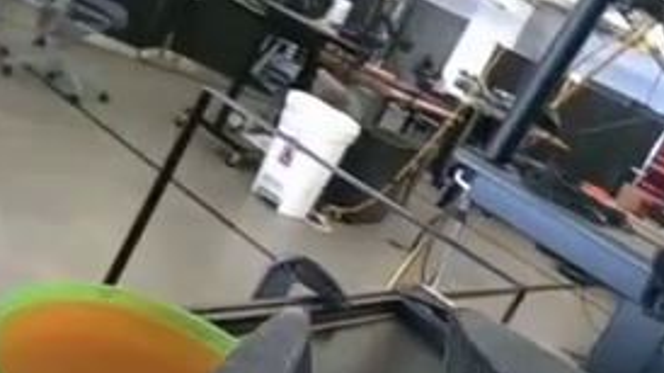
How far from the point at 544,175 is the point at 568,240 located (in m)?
0.193

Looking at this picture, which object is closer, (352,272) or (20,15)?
(352,272)

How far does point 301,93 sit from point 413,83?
44.04 inches

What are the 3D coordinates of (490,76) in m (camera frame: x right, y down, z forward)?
(1.024, -0.715, 5.153)

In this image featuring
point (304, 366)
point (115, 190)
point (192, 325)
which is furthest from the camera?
point (115, 190)

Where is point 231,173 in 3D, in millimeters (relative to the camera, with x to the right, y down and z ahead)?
(-585, -76, 4521)

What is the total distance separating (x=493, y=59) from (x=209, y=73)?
78.16 inches

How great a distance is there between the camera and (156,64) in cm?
579.6

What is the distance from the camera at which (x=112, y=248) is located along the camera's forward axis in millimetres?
2816

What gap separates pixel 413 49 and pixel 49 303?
509.1 centimetres

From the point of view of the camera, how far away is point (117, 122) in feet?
13.996

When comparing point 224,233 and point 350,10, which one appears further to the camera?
point 350,10

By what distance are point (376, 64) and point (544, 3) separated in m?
1.191

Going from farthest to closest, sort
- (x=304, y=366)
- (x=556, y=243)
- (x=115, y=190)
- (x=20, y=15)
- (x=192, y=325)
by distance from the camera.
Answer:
(x=20, y=15)
(x=115, y=190)
(x=556, y=243)
(x=192, y=325)
(x=304, y=366)

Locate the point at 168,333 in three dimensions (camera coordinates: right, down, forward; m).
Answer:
(-0.065, 0.058, 0.309)

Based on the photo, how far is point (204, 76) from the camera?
5.687 metres

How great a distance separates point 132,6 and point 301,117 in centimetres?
175.3

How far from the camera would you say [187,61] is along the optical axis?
5.629m

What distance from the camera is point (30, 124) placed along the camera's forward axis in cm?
359.8

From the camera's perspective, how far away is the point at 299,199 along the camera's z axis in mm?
4322

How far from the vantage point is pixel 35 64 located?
175.87 inches

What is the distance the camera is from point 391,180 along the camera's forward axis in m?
4.857

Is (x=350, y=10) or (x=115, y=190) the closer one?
(x=115, y=190)
